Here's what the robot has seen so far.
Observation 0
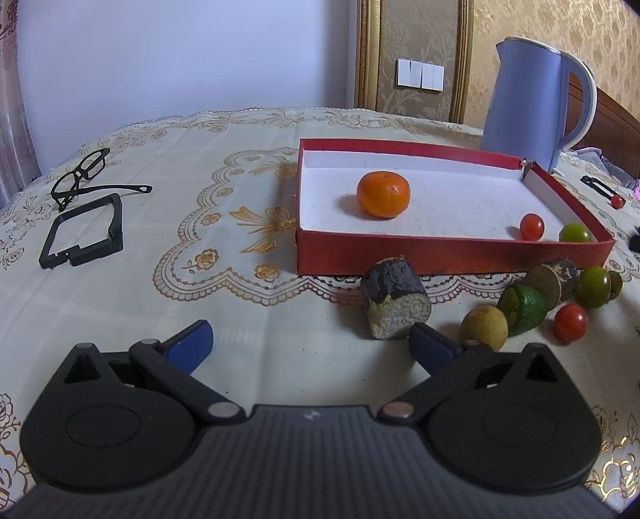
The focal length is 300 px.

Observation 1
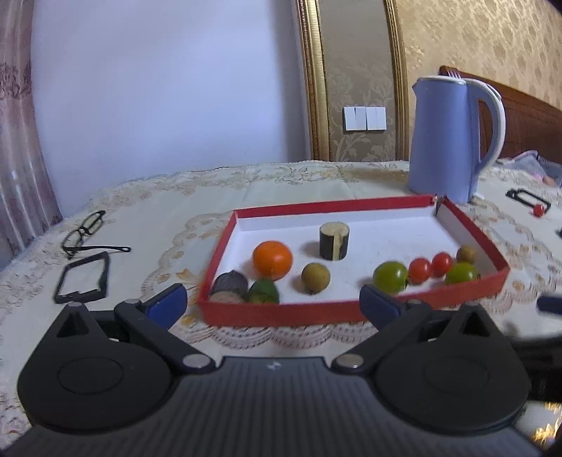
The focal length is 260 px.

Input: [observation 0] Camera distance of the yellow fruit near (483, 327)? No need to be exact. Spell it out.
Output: one hundred thirty millimetres
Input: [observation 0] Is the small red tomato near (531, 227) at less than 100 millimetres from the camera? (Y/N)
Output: N
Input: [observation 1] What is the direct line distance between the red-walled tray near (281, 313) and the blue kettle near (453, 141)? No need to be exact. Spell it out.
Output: four hundred three millimetres
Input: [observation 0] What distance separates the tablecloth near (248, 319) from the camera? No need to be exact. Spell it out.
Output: one hundred sixty-one millimetres
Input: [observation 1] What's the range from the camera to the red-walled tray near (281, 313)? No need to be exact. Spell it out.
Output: two hundred six millimetres
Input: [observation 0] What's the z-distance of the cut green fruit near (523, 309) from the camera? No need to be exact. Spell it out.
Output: one hundred thirty-seven millimetres
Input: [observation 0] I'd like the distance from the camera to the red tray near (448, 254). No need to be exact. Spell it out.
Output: one hundred seventy-six millimetres
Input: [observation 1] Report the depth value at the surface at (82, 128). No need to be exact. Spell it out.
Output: eight hundred forty-six millimetres
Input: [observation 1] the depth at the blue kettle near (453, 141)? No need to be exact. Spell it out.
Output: three hundred sixty millimetres
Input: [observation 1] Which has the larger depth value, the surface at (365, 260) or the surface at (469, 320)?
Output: the surface at (365, 260)
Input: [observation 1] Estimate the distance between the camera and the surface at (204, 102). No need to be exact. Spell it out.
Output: eight hundred eighty-five millimetres
